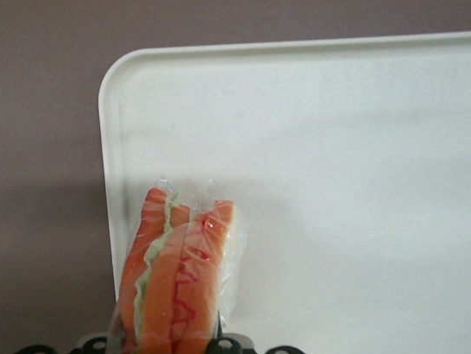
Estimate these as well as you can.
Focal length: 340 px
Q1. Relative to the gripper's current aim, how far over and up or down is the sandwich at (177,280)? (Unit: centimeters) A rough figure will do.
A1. To line the gripper up with the sandwich at (177,280), it should move 0 cm right and 3 cm up.

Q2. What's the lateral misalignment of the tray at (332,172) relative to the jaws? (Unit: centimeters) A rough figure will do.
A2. To line the gripper up with the tray at (332,172), it needs to move 11 cm right.

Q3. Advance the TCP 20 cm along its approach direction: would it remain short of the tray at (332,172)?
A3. no

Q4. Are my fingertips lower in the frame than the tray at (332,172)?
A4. Yes.

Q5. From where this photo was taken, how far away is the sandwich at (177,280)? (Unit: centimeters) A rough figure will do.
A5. Seen from the camera, the sandwich at (177,280) lies at a depth of 13 cm.

